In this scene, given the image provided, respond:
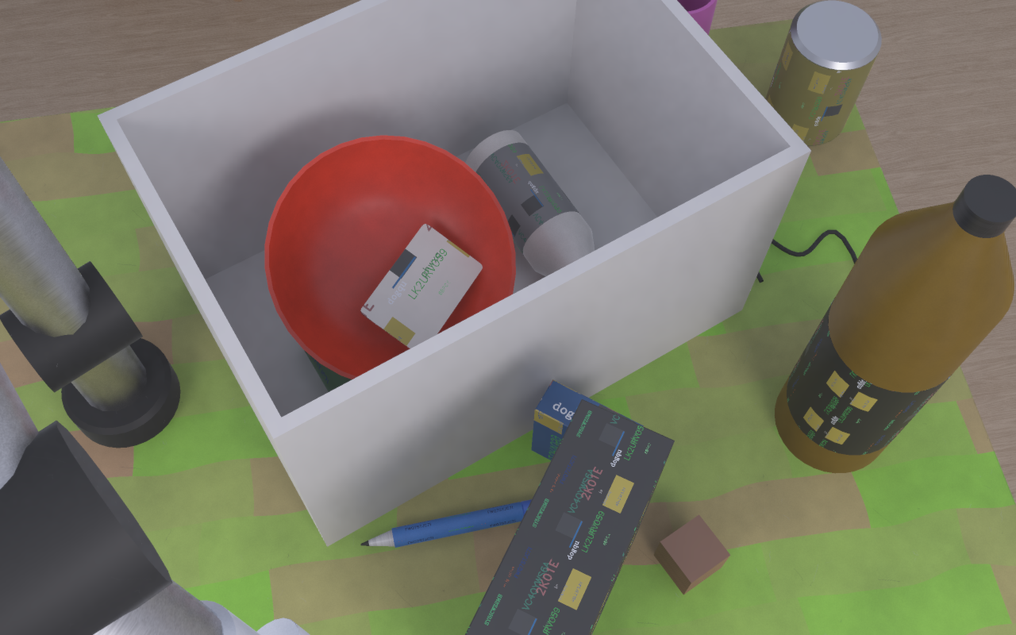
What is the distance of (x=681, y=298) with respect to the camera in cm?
79.1

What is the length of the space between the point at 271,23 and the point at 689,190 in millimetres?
1535

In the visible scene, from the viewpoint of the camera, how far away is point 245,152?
0.801 m

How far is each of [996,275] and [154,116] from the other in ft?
1.736

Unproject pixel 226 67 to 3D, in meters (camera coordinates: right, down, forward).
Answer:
(-0.187, -0.166, 0.727)

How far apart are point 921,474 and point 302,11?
1.707 metres

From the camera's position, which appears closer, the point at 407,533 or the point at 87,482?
the point at 87,482

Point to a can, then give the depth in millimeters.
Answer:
[823,68], 880 millimeters

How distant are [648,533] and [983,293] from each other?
309 millimetres

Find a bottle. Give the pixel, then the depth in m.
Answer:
(900, 327), 0.634 m

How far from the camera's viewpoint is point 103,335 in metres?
0.721

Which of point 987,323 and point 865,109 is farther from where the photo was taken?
point 865,109

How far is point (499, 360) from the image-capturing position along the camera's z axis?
69.7 centimetres

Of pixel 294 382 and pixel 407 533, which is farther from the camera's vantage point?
pixel 294 382

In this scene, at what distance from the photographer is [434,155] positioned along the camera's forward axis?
784mm

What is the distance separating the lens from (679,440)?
0.844 meters

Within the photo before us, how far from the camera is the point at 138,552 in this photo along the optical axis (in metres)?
0.319

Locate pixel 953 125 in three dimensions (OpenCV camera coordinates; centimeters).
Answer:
(84.8, -36.5, 208.0)

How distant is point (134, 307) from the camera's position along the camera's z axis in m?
0.891
